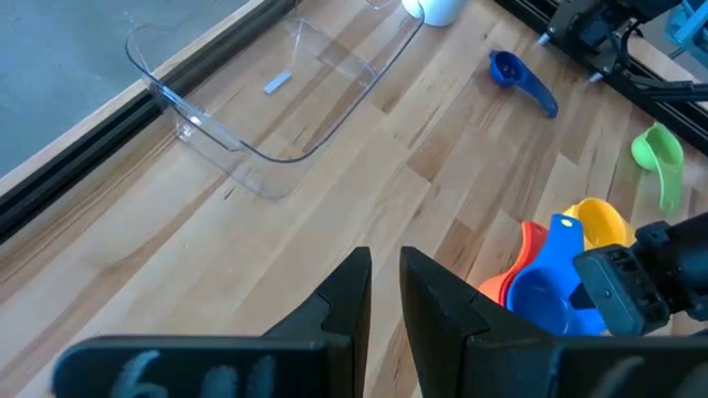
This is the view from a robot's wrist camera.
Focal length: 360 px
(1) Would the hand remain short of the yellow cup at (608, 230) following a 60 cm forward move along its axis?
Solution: No
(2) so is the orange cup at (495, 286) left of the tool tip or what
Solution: No
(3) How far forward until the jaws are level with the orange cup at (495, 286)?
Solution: Around 209 mm to go.
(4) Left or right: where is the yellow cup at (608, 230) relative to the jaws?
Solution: right
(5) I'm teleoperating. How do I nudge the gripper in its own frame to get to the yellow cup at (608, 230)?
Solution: It's 301 mm right, 128 mm down and 306 mm forward.
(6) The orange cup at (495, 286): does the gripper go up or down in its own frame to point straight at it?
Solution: In gripper coordinates, the vertical direction toward the orange cup at (495, 286) is down.
